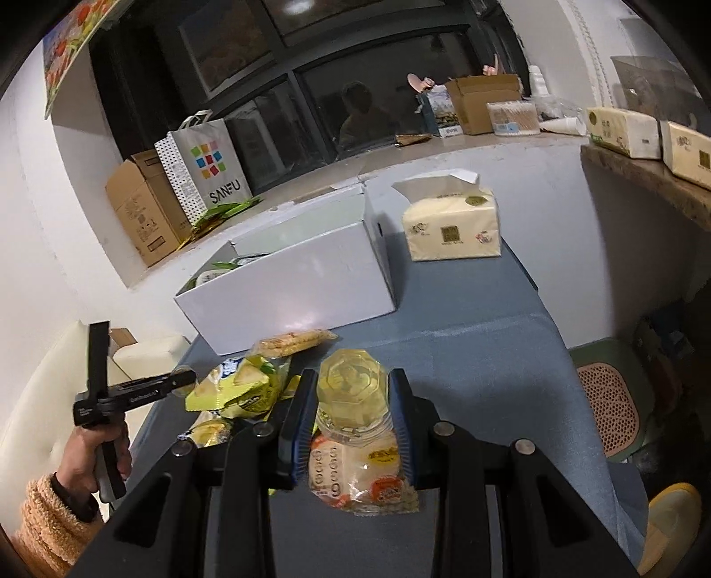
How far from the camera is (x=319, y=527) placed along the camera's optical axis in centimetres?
15.8

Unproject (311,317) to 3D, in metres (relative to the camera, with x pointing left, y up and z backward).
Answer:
(0.049, -0.013, -0.340)

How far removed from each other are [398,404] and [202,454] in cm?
7.0

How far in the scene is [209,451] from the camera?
6.9 cm

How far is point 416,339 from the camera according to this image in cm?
28.1

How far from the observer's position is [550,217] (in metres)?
0.431

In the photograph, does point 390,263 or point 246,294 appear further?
point 390,263

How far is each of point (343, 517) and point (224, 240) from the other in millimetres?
613

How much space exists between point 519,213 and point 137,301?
3.930 ft

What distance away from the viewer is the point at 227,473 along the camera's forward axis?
5.7cm

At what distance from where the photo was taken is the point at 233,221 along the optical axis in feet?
2.096

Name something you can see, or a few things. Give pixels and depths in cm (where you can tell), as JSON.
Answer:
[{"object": "tissue pack", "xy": [450, 227], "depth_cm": 33.7}, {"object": "green stool", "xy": [613, 404]}, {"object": "cardboard box", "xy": [142, 214], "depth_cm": 71.7}, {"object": "yellow jelly cup", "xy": [353, 398], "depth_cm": 11.5}, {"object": "SANFU bag", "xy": [205, 169], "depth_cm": 81.0}, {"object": "round cracker packet", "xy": [360, 475], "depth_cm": 16.7}]

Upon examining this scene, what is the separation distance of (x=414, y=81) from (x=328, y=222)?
68.5cm

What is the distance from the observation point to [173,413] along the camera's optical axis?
0.323 metres

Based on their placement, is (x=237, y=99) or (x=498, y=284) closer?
(x=498, y=284)

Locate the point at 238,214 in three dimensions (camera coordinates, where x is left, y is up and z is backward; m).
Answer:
(0.336, 0.277, -0.737)

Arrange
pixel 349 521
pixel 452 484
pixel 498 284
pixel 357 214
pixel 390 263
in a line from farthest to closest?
pixel 357 214, pixel 390 263, pixel 498 284, pixel 349 521, pixel 452 484

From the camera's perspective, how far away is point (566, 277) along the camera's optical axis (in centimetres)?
50.0
